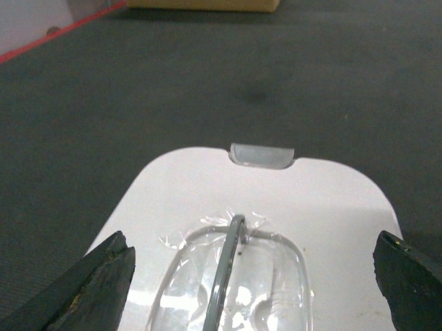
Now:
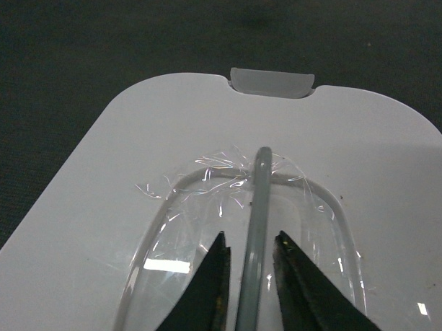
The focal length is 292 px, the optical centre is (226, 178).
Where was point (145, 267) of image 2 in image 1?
[162, 299]
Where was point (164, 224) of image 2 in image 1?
[178, 266]
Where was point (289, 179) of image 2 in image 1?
[268, 235]
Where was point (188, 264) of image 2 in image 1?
[192, 295]
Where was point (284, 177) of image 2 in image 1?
[264, 233]
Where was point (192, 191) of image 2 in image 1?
[198, 243]
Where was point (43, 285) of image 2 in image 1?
hidden
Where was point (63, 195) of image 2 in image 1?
hidden
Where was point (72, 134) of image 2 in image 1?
[111, 195]
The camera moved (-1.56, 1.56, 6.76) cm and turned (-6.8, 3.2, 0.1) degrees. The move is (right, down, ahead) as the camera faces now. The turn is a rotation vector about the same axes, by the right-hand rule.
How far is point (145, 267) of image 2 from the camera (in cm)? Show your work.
Match in image 1: (162, 299)
Lens distortion: small
Corrected for the turn = (162, 299) rotated by (6.8, -3.2, -0.1) degrees = (148, 262)
Shift in y = 262 - 267 = -5 px, too small to triangulate
Depth by eye: about 12.5 cm
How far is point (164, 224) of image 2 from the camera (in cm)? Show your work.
Match in image 1: (178, 266)
Lens distortion: small
Corrected for the turn = (178, 266) rotated by (6.8, -3.2, -0.1) degrees = (163, 230)
Shift in y = 230 - 224 = 6 px, too small to triangulate
Depth by eye: about 13.7 cm
